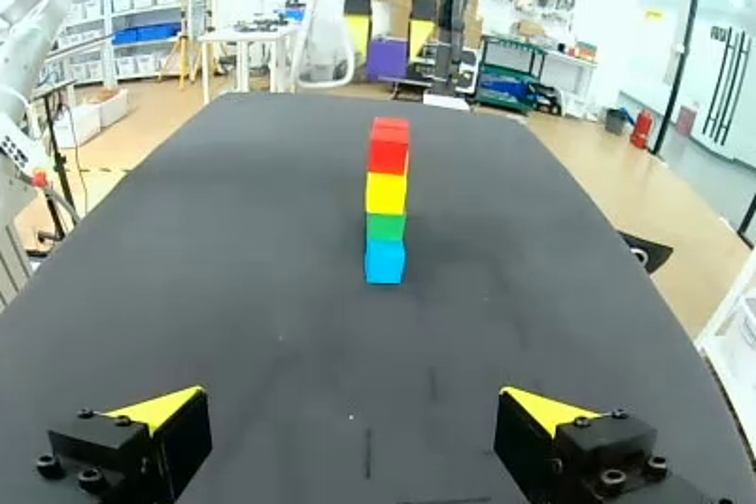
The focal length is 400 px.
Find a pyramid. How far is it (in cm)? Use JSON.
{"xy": [388, 199], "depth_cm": 32.3}
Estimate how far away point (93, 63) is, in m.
3.829
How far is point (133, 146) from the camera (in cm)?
255.2
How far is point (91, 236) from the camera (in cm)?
36.4
